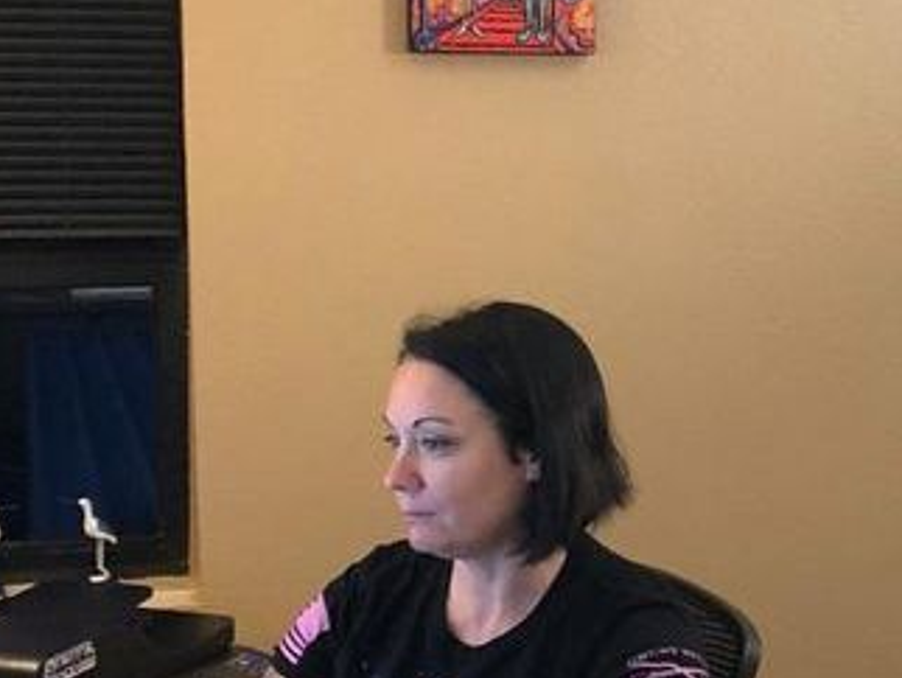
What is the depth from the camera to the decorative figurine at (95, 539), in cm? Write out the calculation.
Edges: (88, 497), (103, 584)
True size across the line of sight ≈ 14.0 cm
Size in the image = √((103 - 88)² + (584 - 497)²) = 88 px
Focal length ≈ 1950 px
Depth = focal length × true size / size in the image = 1950 × 14.0 / 88 = 310.2 cm
